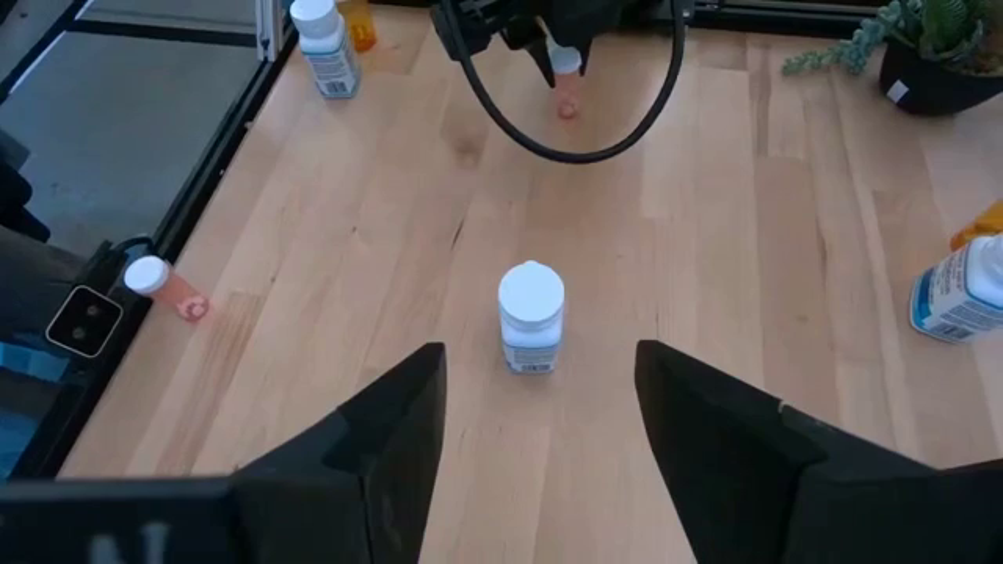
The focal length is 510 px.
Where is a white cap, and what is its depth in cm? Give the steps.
Location: (148, 273)
Opposite edges: (131, 289), (160, 261)
Size in the image = sqrt((160 - 131)^2 + (289 - 261)^2) = 40 px
Real size ≈ 2.6 cm
Distance = focal length * real size / size in the image = 510 * 2.6 / 40 = 33.1 cm
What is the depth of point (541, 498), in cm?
32.3
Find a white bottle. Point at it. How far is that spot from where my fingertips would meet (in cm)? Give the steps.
Where the fingertips would meet: at (551, 367), depth ≈ 10.9 cm
White bottle: at (956, 304), depth ≈ 32.6 cm
Forward = object depth - fingertip depth = 32.6 - 10.9 = 21.7 cm
Right of the fingertips ≈ 28.5 cm
Down from the fingertips ≈ -0.3 cm
Distance = sqrt(forward^2 + right^2 + down^2) = sqrt(21.7^2 + 28.5^2 + (-0.3)^2) = 35.8 cm
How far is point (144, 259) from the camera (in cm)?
35.2
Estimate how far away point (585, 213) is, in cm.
42.5
